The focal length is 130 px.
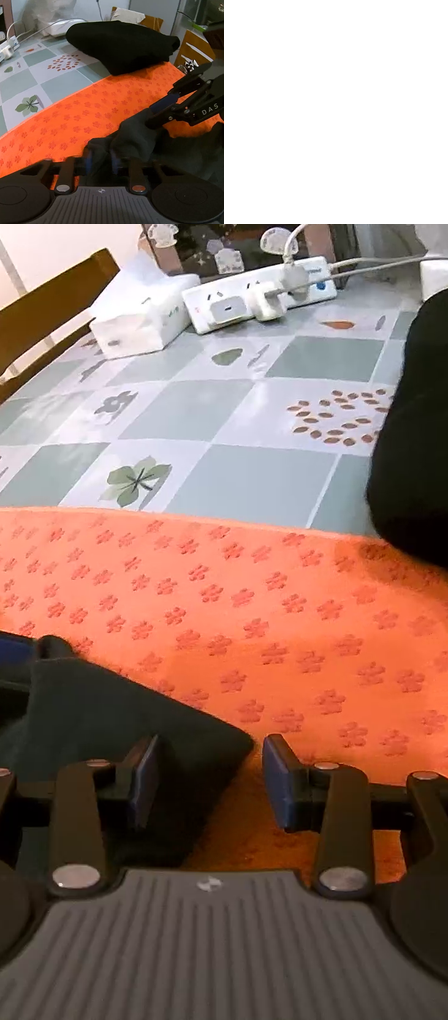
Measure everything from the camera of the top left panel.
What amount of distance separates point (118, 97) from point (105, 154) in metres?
0.129

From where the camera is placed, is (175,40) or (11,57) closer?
(175,40)

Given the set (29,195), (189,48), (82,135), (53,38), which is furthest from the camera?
(189,48)

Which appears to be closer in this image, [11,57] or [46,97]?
[46,97]

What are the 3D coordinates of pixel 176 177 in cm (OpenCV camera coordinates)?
(4.0, 3.9, 6.3)

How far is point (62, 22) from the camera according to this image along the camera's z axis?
1.238 feet

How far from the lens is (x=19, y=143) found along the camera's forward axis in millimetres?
159

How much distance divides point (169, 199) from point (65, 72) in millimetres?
315

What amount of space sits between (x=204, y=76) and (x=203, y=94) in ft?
0.149

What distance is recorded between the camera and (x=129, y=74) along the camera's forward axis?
12.25 inches

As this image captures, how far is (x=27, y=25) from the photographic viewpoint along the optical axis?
1.593 feet

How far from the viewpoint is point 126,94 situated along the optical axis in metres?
0.261

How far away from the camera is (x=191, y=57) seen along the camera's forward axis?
0.774 meters

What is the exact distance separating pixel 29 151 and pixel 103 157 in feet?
0.366

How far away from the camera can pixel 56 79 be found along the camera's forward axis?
26.8cm

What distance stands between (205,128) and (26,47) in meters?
0.660

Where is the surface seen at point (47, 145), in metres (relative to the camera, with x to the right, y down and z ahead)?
(-0.095, 0.049, 0.167)

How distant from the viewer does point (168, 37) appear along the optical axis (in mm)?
278

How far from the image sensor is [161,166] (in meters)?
0.082

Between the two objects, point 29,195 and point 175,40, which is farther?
point 175,40

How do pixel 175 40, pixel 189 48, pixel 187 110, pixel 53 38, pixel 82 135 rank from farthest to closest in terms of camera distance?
pixel 189 48 > pixel 53 38 > pixel 175 40 > pixel 82 135 > pixel 187 110

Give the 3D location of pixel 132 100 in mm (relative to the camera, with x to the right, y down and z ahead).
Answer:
(40, -24, 254)

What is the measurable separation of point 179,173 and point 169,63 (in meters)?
0.434
